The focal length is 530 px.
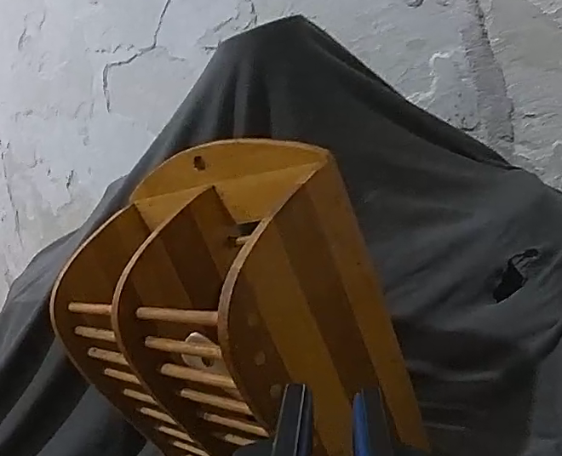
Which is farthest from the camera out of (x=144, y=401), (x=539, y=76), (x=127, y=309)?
(x=539, y=76)

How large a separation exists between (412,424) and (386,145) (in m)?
0.158

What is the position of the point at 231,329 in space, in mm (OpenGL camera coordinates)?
(-15, -30, -153)

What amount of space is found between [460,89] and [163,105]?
1.062ft

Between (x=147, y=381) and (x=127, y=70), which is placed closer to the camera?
(x=147, y=381)

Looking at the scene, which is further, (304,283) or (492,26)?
(492,26)

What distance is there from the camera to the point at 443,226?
28.2cm

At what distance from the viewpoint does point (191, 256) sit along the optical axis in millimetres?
220

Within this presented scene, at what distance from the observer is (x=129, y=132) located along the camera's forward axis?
0.610 meters

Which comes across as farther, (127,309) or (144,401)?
(144,401)

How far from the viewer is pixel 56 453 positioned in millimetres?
311

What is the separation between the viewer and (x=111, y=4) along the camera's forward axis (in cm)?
53.4

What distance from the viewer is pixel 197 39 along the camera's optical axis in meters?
0.501

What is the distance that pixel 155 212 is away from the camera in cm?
26.8

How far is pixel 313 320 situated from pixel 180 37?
1.375 ft

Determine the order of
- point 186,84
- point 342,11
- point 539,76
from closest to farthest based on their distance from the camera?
point 539,76 < point 342,11 < point 186,84

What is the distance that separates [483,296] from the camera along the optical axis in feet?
0.869

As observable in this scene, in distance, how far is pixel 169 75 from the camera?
54.0cm

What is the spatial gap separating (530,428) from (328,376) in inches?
4.35

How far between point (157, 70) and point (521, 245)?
1.408 feet

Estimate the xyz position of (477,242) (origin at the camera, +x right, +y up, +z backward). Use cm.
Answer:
(10.7, -0.7, -27.1)

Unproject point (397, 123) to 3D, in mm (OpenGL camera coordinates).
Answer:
(68, 62, -301)

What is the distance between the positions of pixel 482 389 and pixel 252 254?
158 millimetres
